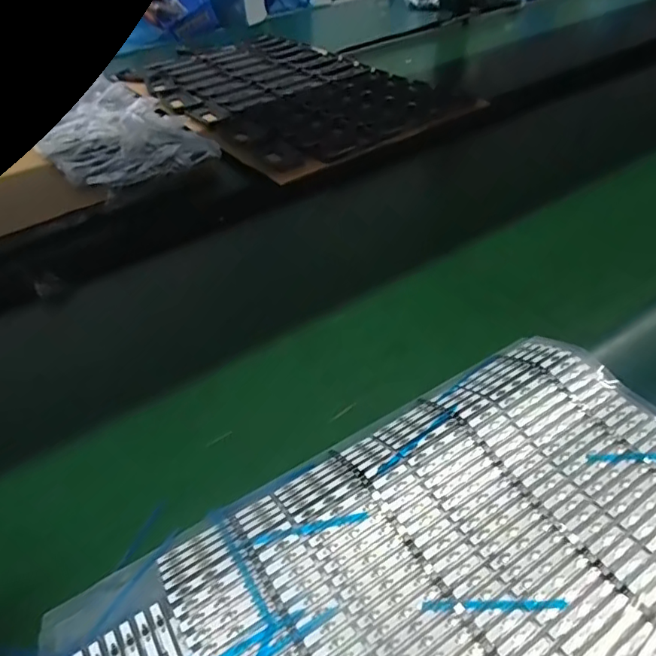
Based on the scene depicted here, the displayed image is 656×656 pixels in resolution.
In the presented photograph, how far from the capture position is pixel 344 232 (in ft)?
1.884

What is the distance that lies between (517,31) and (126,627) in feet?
3.609

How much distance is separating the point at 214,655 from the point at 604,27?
1240 millimetres

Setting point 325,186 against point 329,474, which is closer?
point 329,474

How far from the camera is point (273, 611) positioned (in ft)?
0.726

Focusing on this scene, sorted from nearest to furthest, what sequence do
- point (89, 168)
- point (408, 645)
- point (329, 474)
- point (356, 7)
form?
point (408, 645) < point (329, 474) < point (89, 168) < point (356, 7)

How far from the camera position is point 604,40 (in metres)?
1.033

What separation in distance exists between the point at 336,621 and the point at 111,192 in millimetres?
439

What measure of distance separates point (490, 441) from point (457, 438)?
0.057 feet

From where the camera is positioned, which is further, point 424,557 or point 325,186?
point 325,186

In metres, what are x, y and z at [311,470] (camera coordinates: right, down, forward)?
(-0.009, 0.076, 0.277)

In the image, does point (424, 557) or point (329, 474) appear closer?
point (424, 557)

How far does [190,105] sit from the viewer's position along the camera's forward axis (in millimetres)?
686

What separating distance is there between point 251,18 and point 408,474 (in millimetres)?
1501

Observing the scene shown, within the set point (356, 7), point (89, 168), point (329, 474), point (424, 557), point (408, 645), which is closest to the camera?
point (408, 645)

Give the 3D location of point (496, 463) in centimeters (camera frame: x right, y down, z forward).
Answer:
(8.6, 6.9, 26.6)

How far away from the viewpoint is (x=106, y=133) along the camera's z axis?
0.590 metres

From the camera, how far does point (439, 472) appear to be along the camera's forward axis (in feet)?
0.862

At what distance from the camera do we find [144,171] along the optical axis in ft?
1.720

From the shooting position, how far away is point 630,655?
0.205 m

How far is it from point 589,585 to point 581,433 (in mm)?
79

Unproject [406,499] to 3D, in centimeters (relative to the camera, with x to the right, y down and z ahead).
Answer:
(3.8, 8.3, 25.3)

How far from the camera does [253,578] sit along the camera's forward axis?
9.04 inches
